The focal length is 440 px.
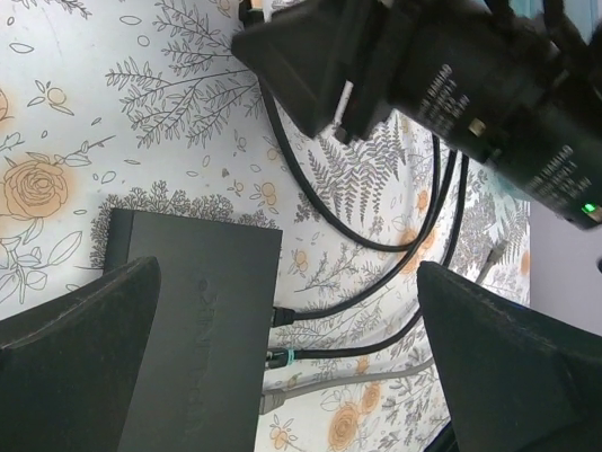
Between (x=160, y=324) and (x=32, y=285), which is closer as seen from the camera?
(x=32, y=285)

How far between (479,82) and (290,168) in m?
0.156

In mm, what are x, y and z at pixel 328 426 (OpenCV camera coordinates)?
(23, 166, 369)

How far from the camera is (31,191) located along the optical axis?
0.640 feet

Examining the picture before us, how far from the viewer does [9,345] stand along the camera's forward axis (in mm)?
75

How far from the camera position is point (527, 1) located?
17.47 inches

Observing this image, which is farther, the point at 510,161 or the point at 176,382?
the point at 176,382

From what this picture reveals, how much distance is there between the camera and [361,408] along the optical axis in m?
0.400

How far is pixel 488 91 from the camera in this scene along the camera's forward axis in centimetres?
17.6

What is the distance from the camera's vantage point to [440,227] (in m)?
0.483

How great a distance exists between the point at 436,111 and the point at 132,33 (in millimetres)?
157

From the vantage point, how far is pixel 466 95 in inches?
7.13

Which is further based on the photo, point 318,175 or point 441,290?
point 318,175

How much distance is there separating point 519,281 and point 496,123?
1.926ft

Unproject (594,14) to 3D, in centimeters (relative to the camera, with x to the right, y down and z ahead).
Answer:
(39.8, -28.7, 59.4)

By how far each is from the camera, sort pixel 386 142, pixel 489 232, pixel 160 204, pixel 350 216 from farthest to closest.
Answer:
pixel 489 232, pixel 386 142, pixel 350 216, pixel 160 204

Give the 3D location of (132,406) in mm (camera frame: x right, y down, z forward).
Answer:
(-82, 87, 213)

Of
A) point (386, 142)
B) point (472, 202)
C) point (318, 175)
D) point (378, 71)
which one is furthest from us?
point (472, 202)

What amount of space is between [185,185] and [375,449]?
1.063ft

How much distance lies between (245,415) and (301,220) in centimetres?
13.6

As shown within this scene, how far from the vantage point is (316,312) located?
34.1 centimetres

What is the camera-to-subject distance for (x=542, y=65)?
0.172m

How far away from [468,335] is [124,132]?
190mm
